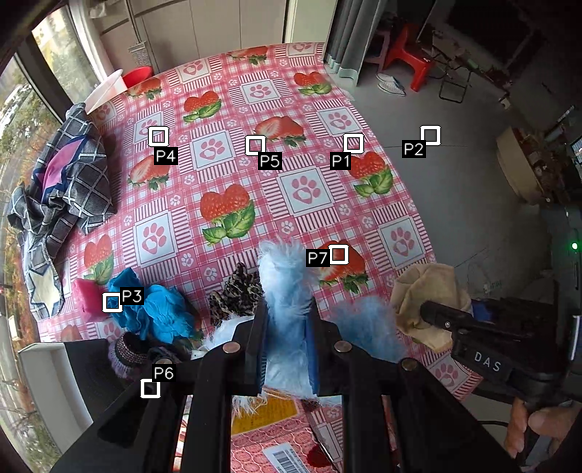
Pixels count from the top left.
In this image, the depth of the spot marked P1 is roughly 14 inches.
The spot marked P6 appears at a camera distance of 2 inches.
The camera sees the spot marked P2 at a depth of 45 inches.
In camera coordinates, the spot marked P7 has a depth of 12 inches.
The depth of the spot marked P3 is 9 inches.
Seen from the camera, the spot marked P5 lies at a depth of 14 inches.
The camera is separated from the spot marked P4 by 14 inches.
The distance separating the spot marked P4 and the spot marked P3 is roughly 12 inches.
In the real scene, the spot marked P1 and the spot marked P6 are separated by 17 inches, point to point.
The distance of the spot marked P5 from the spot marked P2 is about 57 inches.
